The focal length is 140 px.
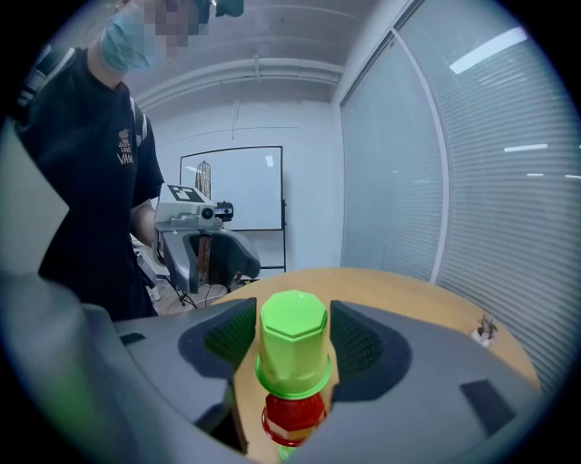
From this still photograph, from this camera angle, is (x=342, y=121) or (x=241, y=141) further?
(x=241, y=141)

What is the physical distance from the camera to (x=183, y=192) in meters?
0.187

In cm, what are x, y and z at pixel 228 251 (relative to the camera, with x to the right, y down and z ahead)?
(-9.5, 3.0, 19.1)

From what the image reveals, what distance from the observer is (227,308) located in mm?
84

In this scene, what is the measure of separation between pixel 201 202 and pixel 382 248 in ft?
3.418

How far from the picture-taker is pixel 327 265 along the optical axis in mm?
1631

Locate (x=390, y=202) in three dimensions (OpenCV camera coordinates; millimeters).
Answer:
(642, -190, 771)

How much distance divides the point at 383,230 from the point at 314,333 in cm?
98.6

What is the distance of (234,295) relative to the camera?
44.5 centimetres

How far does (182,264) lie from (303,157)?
1.697 metres

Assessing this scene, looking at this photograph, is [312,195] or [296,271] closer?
[296,271]

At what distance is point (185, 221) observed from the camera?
0.163 m

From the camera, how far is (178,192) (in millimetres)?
176

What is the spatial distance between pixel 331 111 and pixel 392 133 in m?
1.247

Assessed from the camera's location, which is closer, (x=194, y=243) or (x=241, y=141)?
(x=194, y=243)

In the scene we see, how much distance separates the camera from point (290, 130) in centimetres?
147.7

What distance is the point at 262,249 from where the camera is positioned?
5.216ft
